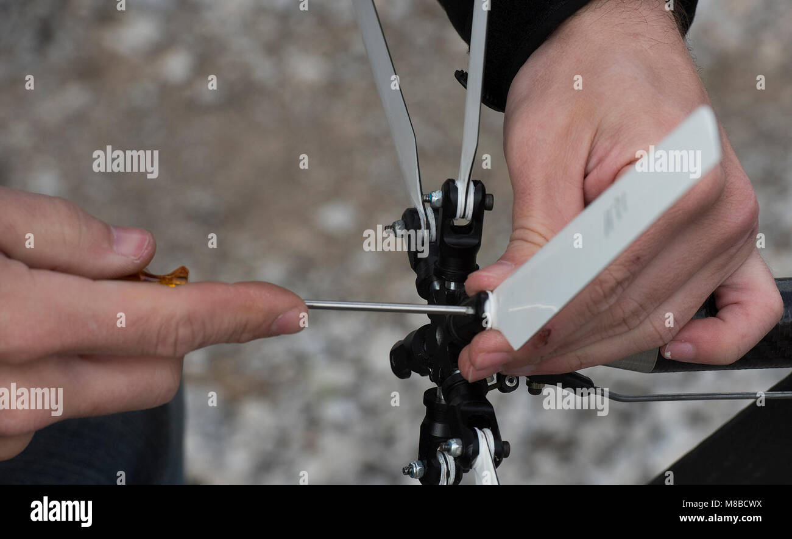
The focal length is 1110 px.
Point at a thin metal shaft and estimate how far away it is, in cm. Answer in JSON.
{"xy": [392, 307], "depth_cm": 42.2}
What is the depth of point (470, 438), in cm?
46.0
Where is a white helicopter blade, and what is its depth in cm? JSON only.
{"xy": [601, 234], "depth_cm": 33.9}
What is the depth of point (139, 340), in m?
0.39
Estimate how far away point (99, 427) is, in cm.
58.2
